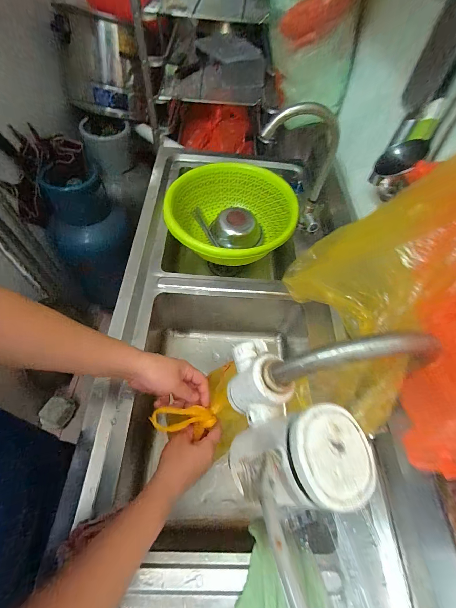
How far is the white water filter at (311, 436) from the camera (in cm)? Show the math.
Endpoints: (255, 345), (255, 500)
Physical span ≈ 12.7 cm
Span in the image = 500 - 345 = 155 px
Focal length ≈ 270 px
Distance from the camera = focal length × physical span / span in the image = 270 × 12.7 / 155 = 22.1 cm
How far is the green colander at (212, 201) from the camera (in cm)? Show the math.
Endpoints: (162, 214), (299, 214)
Physical span ≈ 38.4 cm
Span in the image = 299 - 162 = 137 px
Distance from the camera = focal length × physical span / span in the image = 270 × 38.4 / 137 = 75.7 cm
